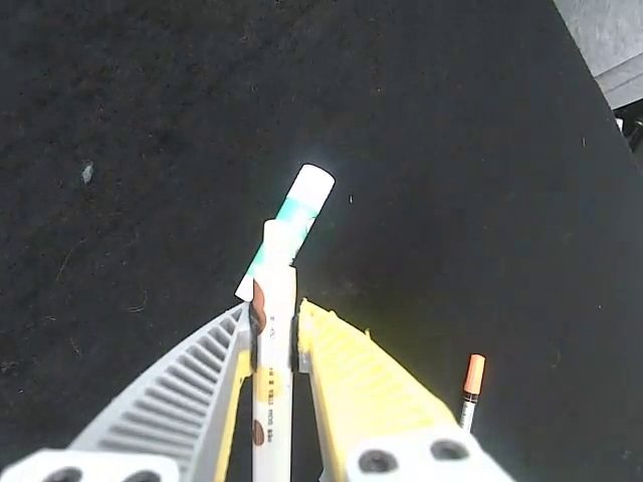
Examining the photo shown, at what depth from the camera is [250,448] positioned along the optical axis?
0.259 metres

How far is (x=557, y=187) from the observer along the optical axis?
1.112ft

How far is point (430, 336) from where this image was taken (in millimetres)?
303

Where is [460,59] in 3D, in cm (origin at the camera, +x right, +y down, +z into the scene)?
(9.8, -11.5, 30.0)

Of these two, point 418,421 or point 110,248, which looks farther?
point 110,248

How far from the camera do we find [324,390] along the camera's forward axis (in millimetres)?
99

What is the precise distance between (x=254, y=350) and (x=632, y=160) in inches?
14.80

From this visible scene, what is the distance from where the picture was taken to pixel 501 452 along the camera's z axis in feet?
1.089

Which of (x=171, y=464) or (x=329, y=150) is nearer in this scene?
(x=171, y=464)

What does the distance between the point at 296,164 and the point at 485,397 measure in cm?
21.3

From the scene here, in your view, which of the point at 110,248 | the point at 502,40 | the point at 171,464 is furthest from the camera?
the point at 502,40

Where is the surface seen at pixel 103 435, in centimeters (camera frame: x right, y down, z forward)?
(-3.6, 3.5, 8.0)

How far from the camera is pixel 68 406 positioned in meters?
0.224

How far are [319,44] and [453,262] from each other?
0.163m

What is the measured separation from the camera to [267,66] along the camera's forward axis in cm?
25.2

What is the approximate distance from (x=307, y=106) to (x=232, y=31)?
0.183 ft

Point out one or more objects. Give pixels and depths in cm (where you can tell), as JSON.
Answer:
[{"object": "marker", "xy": [292, 220]}, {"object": "pencil", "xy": [274, 407], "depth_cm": 13.5}]

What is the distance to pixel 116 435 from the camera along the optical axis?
8.0 cm
